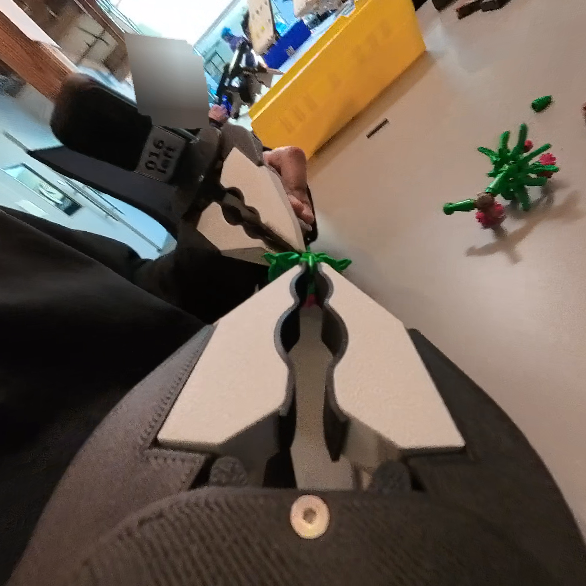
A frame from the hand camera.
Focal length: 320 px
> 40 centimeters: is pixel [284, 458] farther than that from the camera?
no
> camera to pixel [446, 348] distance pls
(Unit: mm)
roughly 163 millimeters
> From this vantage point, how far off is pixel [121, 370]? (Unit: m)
roughly 0.260 meters
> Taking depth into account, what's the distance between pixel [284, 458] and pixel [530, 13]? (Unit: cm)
roughly 48.3 centimeters
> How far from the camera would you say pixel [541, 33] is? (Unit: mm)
roughly 283 millimeters
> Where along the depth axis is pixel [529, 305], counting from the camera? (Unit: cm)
roughly 14.6 centimeters
